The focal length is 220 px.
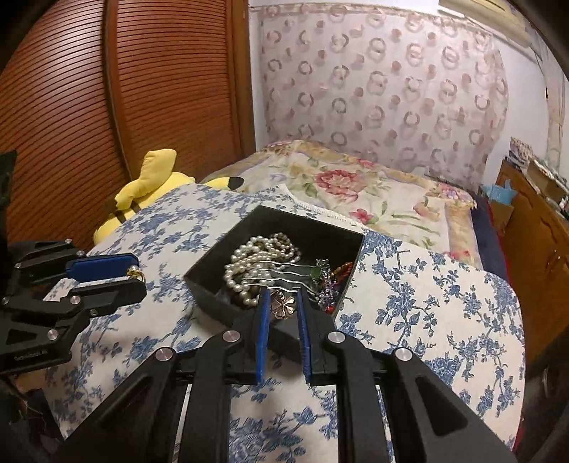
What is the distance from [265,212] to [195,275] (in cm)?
11.1

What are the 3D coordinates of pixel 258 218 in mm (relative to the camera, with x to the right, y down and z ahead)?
(-29, -25, 260)

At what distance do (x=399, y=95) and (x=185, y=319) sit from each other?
2.018m

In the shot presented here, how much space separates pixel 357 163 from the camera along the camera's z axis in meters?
1.200

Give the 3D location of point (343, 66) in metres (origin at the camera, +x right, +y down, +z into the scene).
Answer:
(0.515, -1.485, 1.392)

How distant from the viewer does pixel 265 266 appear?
0.222m

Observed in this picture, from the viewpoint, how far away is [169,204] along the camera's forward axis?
1.270ft

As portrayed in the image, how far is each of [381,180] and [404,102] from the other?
3.329 ft

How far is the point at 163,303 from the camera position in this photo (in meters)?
0.220

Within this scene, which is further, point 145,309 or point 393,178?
point 393,178

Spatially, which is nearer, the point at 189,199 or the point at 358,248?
the point at 358,248

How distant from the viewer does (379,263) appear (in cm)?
25.7

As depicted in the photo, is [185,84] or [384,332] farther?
[185,84]

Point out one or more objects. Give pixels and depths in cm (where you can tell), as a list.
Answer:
- green stone (315,272): 21.9 cm
- pearl necklace (256,258)
- floral bed cover (373,189): 98.4 cm
- box (209,281): 21.0 cm

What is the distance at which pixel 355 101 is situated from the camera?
1.556m

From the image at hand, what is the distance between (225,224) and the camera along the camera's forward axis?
329mm

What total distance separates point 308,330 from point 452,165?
83.05 inches

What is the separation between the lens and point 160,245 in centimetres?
29.6
